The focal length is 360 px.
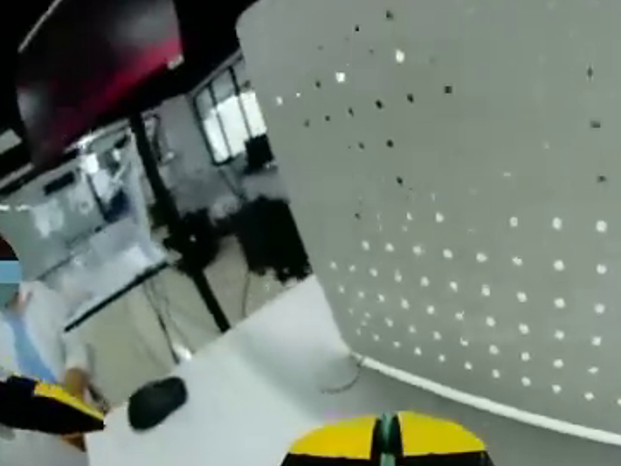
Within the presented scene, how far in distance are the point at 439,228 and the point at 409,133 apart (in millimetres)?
65

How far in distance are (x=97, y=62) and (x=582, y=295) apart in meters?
0.79

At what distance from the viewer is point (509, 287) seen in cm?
20.2

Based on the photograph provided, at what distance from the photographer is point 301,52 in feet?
0.82

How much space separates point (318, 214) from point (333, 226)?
2.0 centimetres

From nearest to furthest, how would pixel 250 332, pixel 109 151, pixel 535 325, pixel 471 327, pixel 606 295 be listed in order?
pixel 606 295, pixel 535 325, pixel 471 327, pixel 250 332, pixel 109 151

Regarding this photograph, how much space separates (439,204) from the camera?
0.22 metres

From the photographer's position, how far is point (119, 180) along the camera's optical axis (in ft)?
14.62

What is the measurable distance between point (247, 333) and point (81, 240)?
187.00 inches

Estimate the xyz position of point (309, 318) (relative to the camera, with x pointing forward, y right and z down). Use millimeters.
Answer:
(523, -3, 123)

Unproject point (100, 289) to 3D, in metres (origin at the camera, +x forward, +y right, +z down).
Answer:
(0.694, -0.461, 0.113)

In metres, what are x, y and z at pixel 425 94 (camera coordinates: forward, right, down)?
(0.191, 0.063, -0.080)

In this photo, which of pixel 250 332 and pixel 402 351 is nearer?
pixel 402 351

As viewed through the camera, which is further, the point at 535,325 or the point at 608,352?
the point at 535,325

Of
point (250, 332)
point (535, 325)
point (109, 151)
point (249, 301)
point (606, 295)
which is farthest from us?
point (109, 151)

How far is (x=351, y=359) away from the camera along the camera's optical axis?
402 mm

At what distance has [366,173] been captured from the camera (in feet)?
0.84

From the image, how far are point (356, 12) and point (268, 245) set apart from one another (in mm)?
2490

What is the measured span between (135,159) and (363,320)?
0.59 meters

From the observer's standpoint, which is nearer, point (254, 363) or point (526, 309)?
point (526, 309)

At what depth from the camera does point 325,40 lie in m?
0.23

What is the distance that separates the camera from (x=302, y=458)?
0.249ft

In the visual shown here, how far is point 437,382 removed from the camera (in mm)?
303
